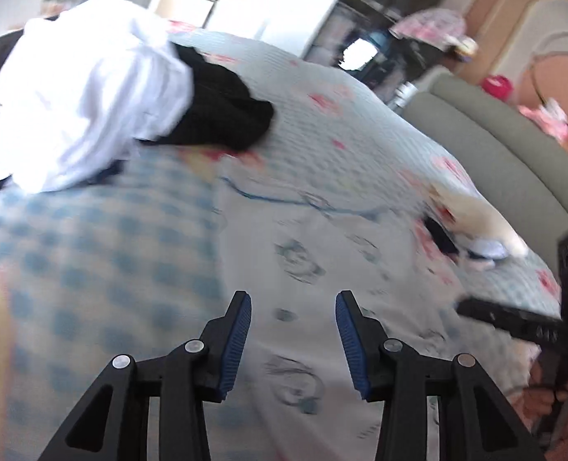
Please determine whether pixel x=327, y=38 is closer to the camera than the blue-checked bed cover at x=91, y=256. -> no
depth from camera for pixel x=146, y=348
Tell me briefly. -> I'd say 0.10 meters.
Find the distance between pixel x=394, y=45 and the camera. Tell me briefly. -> It's roughly 1.60 meters from the lens.
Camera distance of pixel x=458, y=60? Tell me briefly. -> Maybe 1.15 meters.
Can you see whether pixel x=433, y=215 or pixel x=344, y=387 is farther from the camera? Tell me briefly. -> Pixel x=433, y=215 lies farther out.
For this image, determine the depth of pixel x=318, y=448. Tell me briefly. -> Roughly 0.10 meters.
